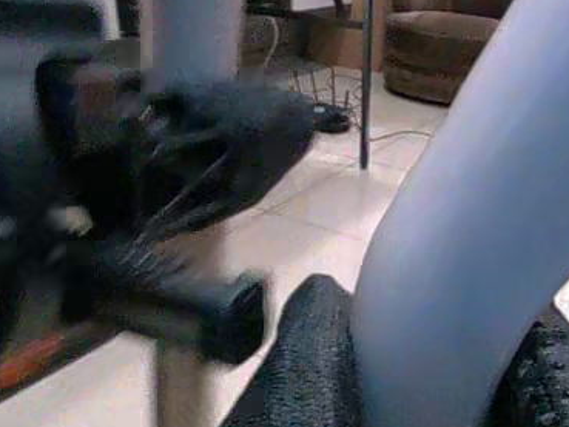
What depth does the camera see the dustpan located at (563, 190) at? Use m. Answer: 0.061 meters
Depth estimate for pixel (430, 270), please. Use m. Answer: 0.069 meters
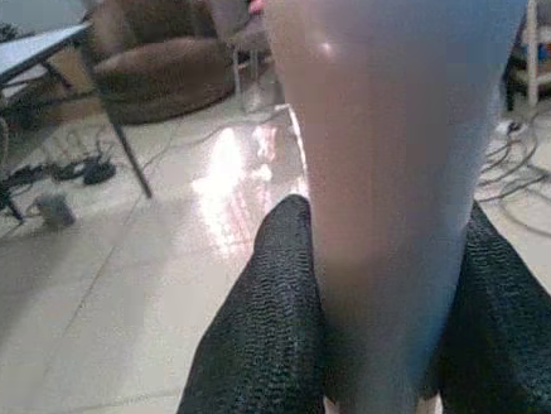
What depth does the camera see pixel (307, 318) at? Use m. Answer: 0.063 meters
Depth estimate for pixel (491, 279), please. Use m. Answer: 0.066 meters
